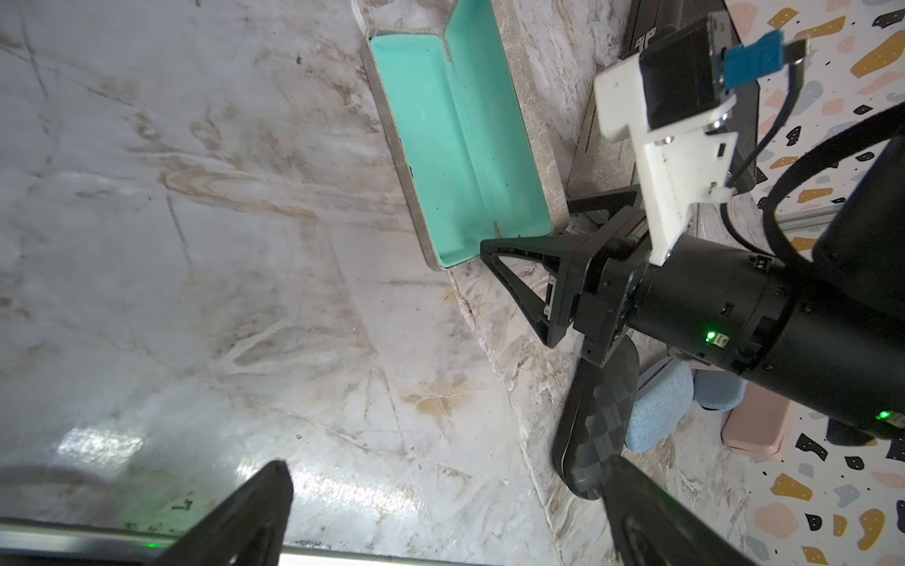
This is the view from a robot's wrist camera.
| offset from gripper axis to the case located at (461, 146) | 12mm to the right / 71mm up |
| the case located at (461, 146) forward distance from tips along the tool axis | 223mm |
